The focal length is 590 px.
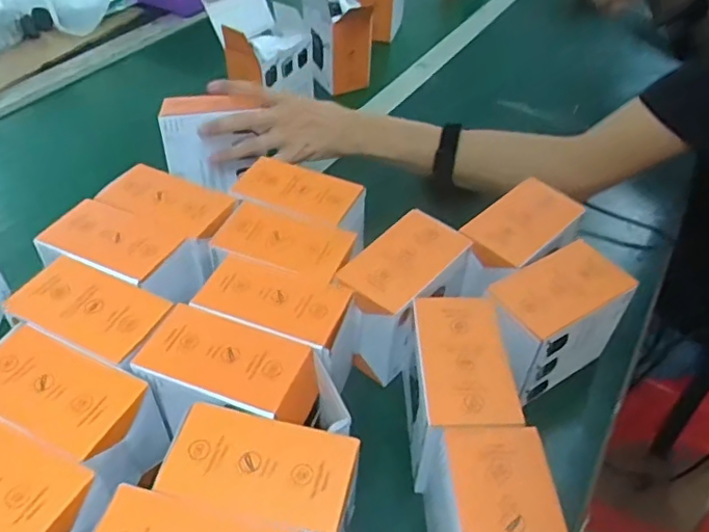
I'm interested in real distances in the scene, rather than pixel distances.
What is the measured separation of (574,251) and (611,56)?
0.750 metres

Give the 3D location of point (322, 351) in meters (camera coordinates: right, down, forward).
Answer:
(-0.023, 0.061, 0.422)

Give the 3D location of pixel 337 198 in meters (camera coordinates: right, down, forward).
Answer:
(-0.016, -0.062, 0.547)

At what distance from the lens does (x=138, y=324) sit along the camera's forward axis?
0.430 meters

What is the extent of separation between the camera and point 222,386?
39.8 cm

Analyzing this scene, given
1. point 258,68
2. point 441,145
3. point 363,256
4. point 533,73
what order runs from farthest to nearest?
point 533,73 → point 258,68 → point 441,145 → point 363,256

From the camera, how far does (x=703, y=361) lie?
33.38 inches

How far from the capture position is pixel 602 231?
26.95 inches

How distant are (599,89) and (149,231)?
96.1cm

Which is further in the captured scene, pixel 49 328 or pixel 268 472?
pixel 49 328

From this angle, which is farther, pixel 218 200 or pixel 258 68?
pixel 258 68

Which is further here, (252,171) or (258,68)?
(258,68)

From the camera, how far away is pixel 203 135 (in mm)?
645

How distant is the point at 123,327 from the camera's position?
428 millimetres

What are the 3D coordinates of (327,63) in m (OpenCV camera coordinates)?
(-0.039, -0.301, 0.883)

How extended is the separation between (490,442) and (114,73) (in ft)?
2.882

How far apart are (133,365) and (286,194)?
0.211 m

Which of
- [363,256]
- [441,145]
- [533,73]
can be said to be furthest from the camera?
[533,73]

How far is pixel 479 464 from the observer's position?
36.5 centimetres

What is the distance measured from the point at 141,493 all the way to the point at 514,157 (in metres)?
0.446

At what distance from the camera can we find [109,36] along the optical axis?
102.8 cm

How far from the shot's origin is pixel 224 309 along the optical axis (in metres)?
0.447

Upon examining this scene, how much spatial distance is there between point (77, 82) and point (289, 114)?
47.5 cm
